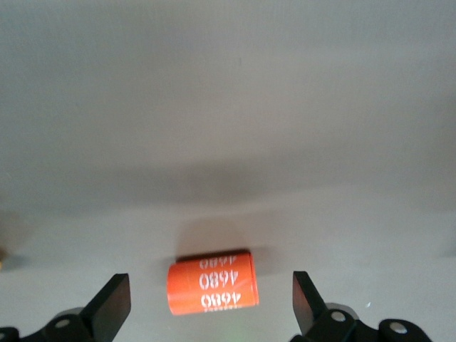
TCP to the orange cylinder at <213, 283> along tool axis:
7.4 cm
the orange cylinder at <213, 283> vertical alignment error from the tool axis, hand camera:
Down by 4.1 cm
